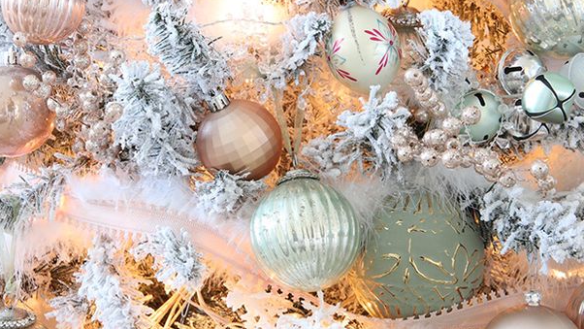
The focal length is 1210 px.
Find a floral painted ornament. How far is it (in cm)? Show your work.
Pixel: (363, 49)
Edge pixels: (351, 3), (373, 85)
Size in the image = sqrt((373 - 351)^2 + (85 - 3)^2) = 85 px
Physical size: about 7.7 cm
Distance from the camera = focal length * physical size / size in the image = 1210 * 7.7 / 85 = 109.6 cm
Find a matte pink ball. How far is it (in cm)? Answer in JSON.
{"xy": [6, 113], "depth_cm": 115.3}
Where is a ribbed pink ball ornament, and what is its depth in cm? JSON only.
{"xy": [43, 2], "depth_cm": 112.2}
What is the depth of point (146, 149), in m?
1.112
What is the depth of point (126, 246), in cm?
115.9
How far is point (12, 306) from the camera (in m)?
1.186
